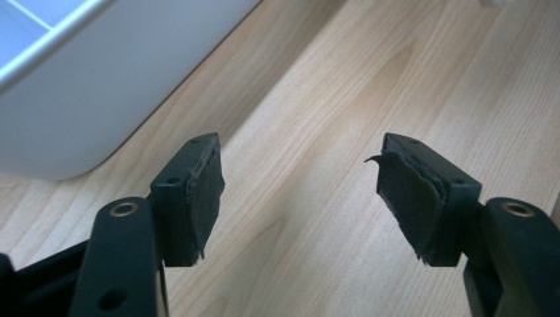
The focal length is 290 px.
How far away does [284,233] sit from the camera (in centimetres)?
15.0

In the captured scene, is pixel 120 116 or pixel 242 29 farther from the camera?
pixel 242 29

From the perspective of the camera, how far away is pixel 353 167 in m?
0.16

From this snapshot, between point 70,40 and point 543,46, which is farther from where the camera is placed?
point 543,46

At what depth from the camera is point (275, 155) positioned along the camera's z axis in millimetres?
162

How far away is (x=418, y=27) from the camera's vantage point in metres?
0.20

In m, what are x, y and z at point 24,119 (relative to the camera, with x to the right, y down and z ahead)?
(-0.084, -0.013, 0.094)

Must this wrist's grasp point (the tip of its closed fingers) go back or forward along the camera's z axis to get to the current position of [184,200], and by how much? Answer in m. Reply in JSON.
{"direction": "back", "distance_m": 0.039}

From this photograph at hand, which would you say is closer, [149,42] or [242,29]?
[149,42]

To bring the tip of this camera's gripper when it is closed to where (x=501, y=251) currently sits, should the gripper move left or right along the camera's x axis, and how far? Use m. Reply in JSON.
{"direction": "right", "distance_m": 0.040}

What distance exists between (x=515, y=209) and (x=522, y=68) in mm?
182

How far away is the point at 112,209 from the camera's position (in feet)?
0.22

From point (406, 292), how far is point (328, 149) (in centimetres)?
8.5

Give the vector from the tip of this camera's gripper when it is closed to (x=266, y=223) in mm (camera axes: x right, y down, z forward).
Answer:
(-12, 39, 43)

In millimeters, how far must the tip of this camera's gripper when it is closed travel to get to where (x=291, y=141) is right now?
58

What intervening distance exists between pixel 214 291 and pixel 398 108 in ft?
0.48

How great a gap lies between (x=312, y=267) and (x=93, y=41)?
13.4cm

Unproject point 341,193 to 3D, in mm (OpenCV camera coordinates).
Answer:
(34, 19, 158)

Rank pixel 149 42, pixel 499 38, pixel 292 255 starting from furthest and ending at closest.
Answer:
pixel 499 38 > pixel 292 255 > pixel 149 42

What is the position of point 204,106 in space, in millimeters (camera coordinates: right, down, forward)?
(-44, -31, 167)

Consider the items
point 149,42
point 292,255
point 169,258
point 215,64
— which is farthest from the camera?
point 215,64

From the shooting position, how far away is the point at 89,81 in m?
0.11

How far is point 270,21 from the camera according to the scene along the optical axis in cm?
18.9

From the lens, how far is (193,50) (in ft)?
0.51

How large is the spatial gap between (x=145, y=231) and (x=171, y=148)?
4.10 inches

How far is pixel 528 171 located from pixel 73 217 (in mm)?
257

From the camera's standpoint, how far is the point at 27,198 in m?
0.14
